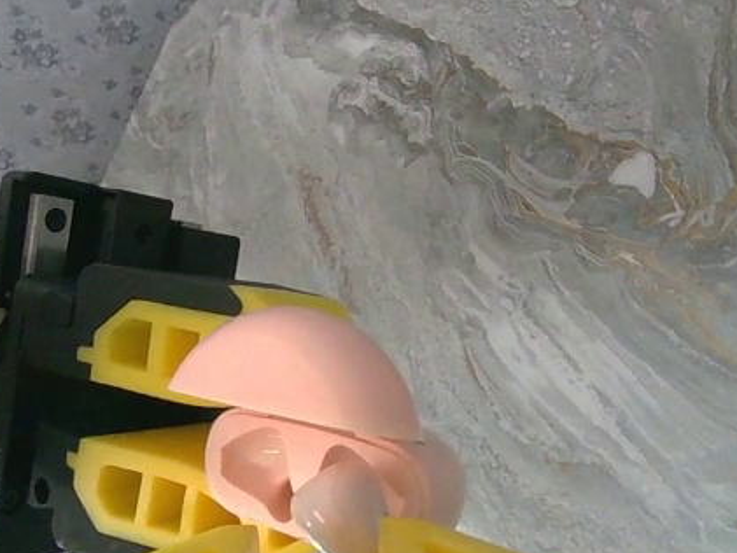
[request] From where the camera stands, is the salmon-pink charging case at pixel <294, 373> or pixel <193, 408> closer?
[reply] salmon-pink charging case at pixel <294, 373>
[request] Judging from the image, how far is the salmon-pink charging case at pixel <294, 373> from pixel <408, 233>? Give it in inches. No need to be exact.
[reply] 11
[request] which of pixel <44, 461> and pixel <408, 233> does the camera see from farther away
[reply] pixel <408, 233>
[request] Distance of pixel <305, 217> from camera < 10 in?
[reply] no
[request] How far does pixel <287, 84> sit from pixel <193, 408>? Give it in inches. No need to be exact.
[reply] 15
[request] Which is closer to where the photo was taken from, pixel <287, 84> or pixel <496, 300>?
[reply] pixel <496, 300>
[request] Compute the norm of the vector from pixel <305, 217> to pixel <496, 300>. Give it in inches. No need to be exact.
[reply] 6
